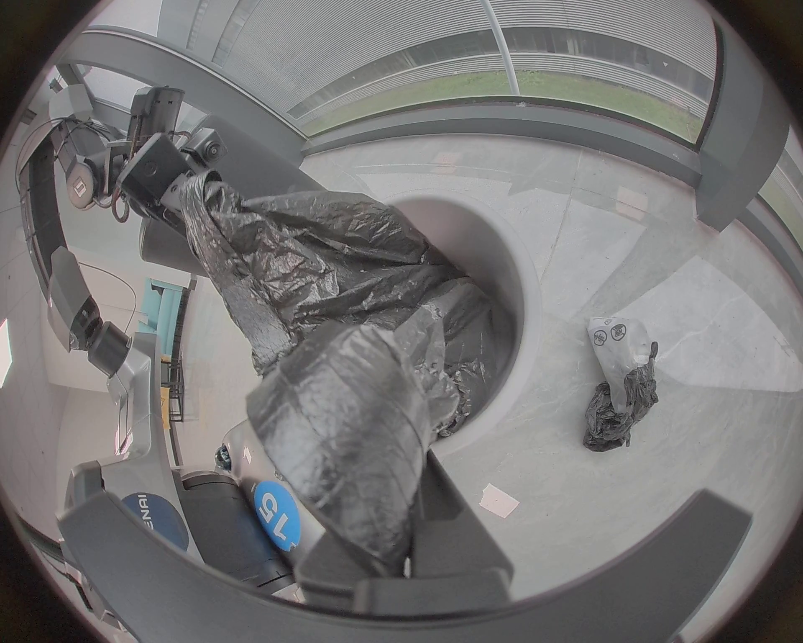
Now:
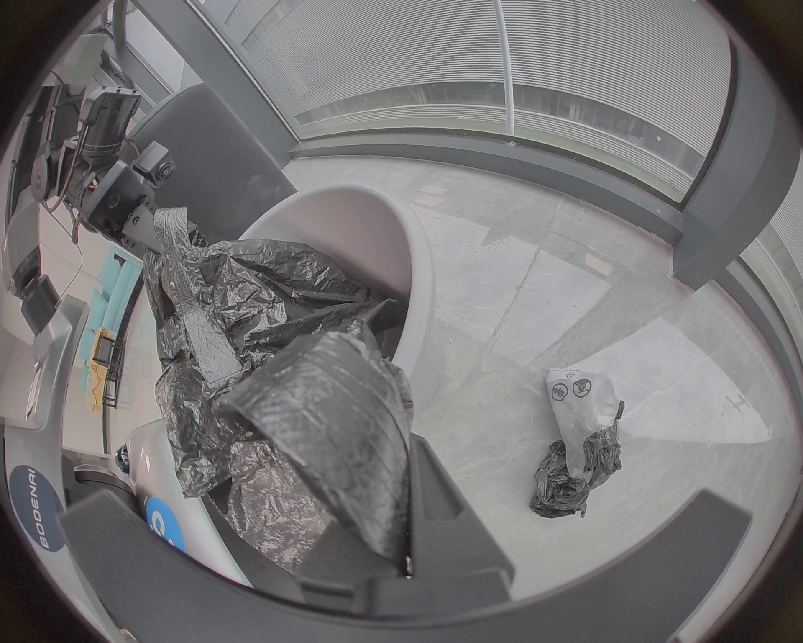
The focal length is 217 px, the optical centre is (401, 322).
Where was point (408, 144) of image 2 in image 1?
[420, 121]
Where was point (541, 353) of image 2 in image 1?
[581, 304]
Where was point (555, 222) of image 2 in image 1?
[578, 177]
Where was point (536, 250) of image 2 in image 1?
[564, 209]
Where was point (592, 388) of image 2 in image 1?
[627, 331]
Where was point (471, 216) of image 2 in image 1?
[497, 184]
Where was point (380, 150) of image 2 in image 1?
[393, 132]
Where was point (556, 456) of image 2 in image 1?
[602, 395]
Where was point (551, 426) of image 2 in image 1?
[596, 369]
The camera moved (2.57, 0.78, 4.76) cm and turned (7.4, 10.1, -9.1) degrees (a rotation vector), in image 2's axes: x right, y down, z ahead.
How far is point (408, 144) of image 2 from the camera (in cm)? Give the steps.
Same point in image 1: (420, 121)
Lens distortion: too large to triangulate
Depth ≈ 49.5 cm
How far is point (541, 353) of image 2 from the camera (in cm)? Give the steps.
Same point in image 1: (581, 304)
Lens distortion: too large to triangulate
Depth ≈ 28.5 cm
